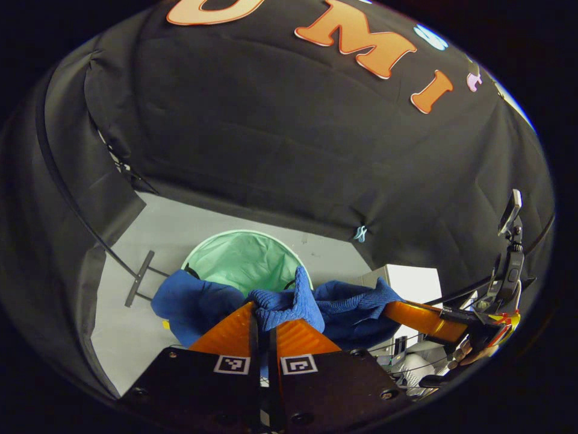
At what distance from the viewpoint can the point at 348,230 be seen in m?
1.439

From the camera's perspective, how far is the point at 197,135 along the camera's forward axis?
592 millimetres

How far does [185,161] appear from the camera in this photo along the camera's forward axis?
2.279 feet

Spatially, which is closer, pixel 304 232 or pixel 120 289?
pixel 120 289

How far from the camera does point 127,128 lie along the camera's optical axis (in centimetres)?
48.4

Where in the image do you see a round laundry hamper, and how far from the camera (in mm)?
[242,259], 646 mm

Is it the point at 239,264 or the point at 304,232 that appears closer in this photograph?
the point at 239,264

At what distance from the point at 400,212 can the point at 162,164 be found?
5.047ft

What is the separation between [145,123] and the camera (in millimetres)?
487

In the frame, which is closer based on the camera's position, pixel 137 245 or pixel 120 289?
pixel 120 289

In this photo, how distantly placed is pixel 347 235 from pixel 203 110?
1.318 meters

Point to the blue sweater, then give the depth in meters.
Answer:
(297, 307), 0.125 meters

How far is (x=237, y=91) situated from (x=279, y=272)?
0.673 m

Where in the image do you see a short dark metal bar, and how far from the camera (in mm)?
[138, 281], 609 mm

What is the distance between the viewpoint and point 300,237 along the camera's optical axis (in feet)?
4.087

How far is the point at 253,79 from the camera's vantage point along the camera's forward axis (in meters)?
0.422

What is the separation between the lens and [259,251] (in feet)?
1.975

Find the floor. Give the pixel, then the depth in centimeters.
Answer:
[152,241], 77.1 centimeters

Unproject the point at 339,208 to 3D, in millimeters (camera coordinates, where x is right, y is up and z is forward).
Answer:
(314, 57, 1170)

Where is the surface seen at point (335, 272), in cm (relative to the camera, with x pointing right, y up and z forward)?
(30.8, -40.9, 119.0)

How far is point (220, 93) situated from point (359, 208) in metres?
1.069
